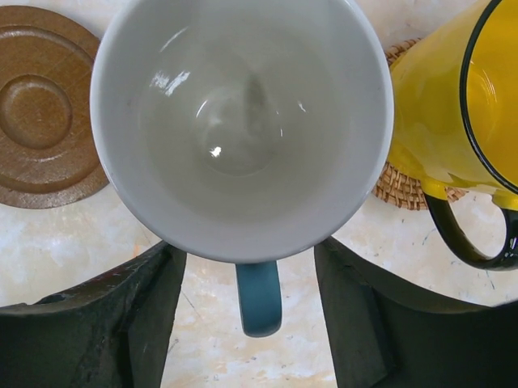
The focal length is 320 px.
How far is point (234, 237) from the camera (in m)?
0.10
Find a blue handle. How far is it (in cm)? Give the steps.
Location: (261, 295)
Edge pixels: (239, 301), (280, 297)
Apparent size = sqrt((280 - 239)^2 + (301 - 297)^2) = 41 px
Actual size: about 1.3 cm
Depth = focal length * actual size / apparent size = 320 * 1.3 / 41 = 10.1 cm
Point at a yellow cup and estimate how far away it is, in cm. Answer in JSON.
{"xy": [453, 105], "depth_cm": 11.4}
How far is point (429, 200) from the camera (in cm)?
18.2
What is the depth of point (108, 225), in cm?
19.4
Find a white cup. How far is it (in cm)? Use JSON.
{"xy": [243, 121], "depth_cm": 13.2}
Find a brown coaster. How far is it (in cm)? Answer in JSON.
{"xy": [44, 105], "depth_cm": 17.7}
